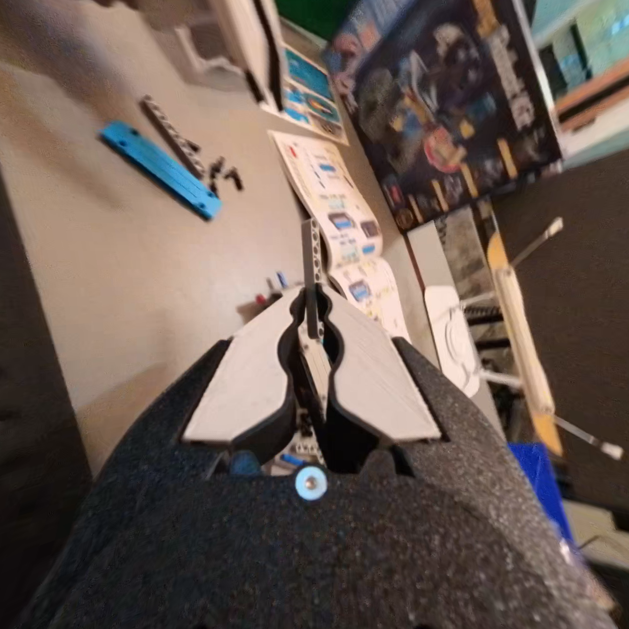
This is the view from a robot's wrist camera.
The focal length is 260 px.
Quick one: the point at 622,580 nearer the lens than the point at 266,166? no
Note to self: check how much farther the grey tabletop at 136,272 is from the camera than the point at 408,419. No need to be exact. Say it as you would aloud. twelve centimetres
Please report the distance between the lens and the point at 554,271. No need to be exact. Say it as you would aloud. thirty-seven centimetres
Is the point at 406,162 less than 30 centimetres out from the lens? no
